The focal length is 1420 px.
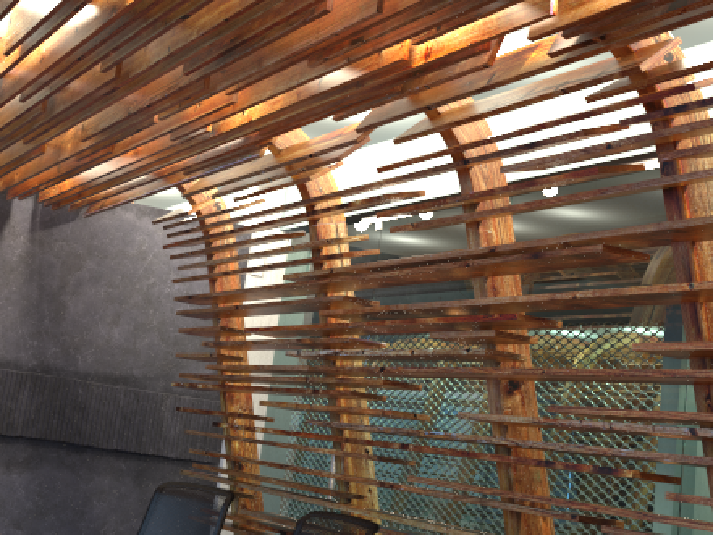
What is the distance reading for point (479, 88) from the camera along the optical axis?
5.44m

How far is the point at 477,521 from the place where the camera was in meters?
8.06

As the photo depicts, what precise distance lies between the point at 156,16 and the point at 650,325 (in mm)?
3046

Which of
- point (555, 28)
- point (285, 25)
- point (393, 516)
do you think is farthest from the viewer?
point (393, 516)

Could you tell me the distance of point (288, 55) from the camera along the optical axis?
5.35 metres

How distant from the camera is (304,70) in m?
5.75

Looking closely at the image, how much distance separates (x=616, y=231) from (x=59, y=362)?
618cm

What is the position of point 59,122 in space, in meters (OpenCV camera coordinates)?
(-1.53, -0.74, 7.18)

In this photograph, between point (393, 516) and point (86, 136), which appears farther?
point (86, 136)

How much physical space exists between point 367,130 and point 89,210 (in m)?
4.48

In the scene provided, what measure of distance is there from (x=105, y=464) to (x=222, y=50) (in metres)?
5.69

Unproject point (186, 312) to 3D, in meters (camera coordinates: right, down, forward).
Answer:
(-1.09, 0.28, 9.20)

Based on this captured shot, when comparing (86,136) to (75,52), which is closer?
(75,52)

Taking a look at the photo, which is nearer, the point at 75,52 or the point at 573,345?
the point at 75,52

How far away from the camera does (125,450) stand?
10544mm

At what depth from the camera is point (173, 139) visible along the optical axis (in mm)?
7247

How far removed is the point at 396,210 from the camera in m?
6.50

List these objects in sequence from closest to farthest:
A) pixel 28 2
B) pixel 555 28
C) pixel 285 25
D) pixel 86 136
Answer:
pixel 555 28 < pixel 285 25 < pixel 28 2 < pixel 86 136

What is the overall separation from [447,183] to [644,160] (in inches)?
72.6

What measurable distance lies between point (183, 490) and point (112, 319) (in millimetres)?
3007

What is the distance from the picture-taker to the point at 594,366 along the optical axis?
287 inches

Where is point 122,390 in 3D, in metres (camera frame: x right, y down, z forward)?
(-1.72, 0.89, 10.56)

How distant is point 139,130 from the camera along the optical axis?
7102 millimetres
